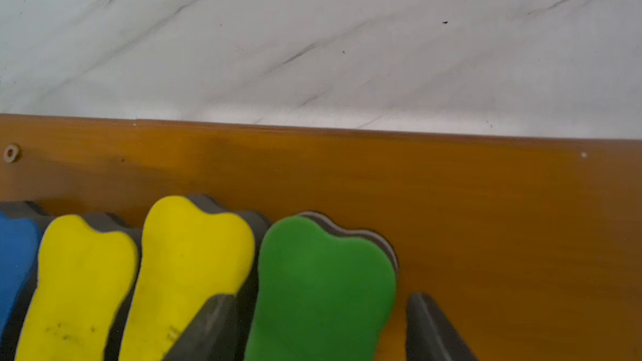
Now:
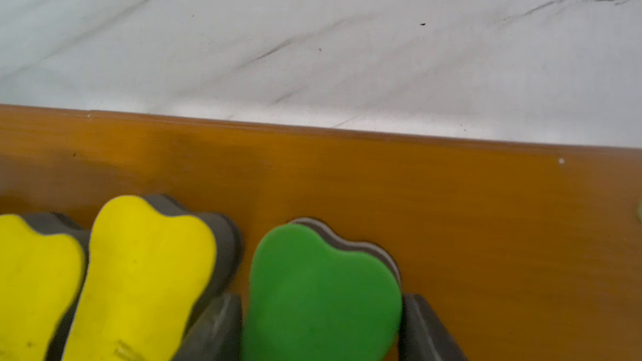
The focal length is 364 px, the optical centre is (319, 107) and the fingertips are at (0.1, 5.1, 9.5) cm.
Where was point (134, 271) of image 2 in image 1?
[181, 264]
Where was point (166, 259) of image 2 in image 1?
[210, 253]
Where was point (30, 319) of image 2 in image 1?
[92, 307]
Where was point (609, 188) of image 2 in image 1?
[633, 180]
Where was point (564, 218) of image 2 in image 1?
[587, 211]
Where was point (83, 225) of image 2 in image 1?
[133, 224]
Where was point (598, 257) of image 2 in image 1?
[623, 248]
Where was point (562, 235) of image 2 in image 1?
[586, 227]
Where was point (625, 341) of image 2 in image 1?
out of view
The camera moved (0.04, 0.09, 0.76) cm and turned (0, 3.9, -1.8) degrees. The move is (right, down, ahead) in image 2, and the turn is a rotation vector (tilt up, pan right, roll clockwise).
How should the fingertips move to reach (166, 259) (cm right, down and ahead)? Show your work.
Same point in image 1: (210, 253)
Lens distortion: small
Without the rotation = (210, 253) rotated by (0, -3.9, 1.8) degrees = (178, 252)
Parallax in x = 178 - 166 = 12 px
Pixels from centre = 178 - 319 = -141 px
Depth = (focal length * move right - pixels from centre * move ahead) / parallax = (364 * 0.04 - (-141) * 0.76) / 12 = (14.56 - (-107.16)) / 12 = 121.72 / 12 = 10.1 cm
Right of the camera ≈ -4.3 cm
Down from the camera ≈ 4.0 cm
From the fingertips = (right, down, depth) - fingertips = (-4.3, 4.0, 10.1) - (0.1, 5.1, 9.5) = (-4.4, -1.1, 0.6) cm
Is that point where the fingertips would close? maybe
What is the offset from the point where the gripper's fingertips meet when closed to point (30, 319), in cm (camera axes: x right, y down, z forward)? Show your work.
Same point in image 1: (92, 307)
Lens distortion: small, but non-square pixels can throw off triangulation
Estimated depth ≈ 10.2 cm
Right of the camera ≈ -8.1 cm
Down from the camera ≈ 5.5 cm
From the fingertips = (right, down, depth) - fingertips = (-8.1, 5.5, 10.2) - (0.1, 5.1, 9.5) = (-8.2, 0.4, 0.7) cm
Is that point where the fingertips would close? no
